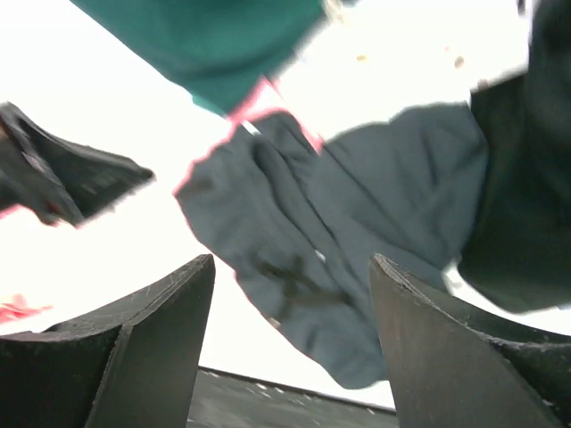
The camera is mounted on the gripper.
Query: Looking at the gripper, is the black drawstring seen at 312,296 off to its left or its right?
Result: Right.
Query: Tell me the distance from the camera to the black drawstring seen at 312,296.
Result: 34.5 cm.
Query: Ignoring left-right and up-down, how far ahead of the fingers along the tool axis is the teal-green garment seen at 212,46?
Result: 27.7 cm.
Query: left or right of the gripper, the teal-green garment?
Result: Left.
